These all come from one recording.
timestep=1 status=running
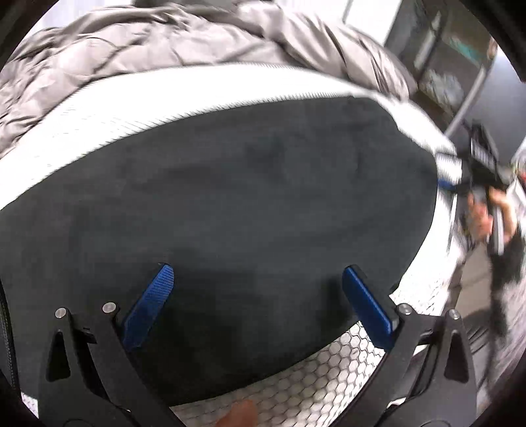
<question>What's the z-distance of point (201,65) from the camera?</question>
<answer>Maybe 43.3 centimetres.</answer>
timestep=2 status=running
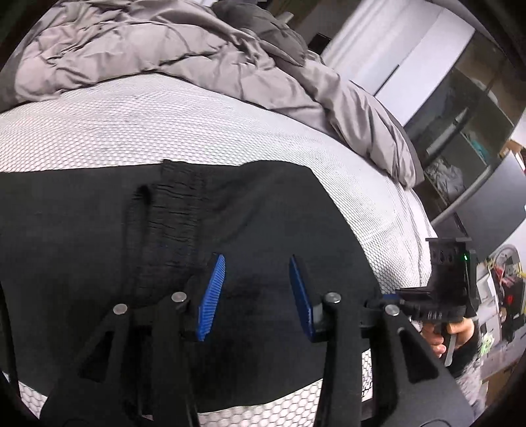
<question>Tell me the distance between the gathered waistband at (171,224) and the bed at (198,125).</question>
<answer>About 23.2 centimetres.</answer>
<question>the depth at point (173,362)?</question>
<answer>About 4.5 centimetres from the camera.</answer>
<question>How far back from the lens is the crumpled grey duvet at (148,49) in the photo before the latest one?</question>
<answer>38.5 centimetres.</answer>
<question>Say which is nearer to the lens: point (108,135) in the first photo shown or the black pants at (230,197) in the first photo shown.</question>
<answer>It looks like the black pants at (230,197) in the first photo shown is nearer.</answer>
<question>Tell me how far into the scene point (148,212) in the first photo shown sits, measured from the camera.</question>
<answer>I'd estimate 15.4 centimetres.</answer>
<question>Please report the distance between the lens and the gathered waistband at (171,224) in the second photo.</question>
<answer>I'd estimate 18.6 centimetres.</answer>
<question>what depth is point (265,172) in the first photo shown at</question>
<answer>About 19.8 centimetres from the camera.</answer>
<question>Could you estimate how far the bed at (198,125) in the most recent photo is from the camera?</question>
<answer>34.3 centimetres.</answer>
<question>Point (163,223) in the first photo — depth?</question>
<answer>Roughly 15.1 centimetres from the viewpoint.</answer>
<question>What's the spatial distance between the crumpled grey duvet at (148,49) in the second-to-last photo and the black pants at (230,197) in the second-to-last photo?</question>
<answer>Roughly 56.9 centimetres.</answer>
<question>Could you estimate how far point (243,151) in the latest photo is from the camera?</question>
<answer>I'd say 35.5 centimetres.</answer>
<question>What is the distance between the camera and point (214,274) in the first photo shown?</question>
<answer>13.6 centimetres.</answer>
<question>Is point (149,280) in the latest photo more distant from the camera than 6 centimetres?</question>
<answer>Yes</answer>
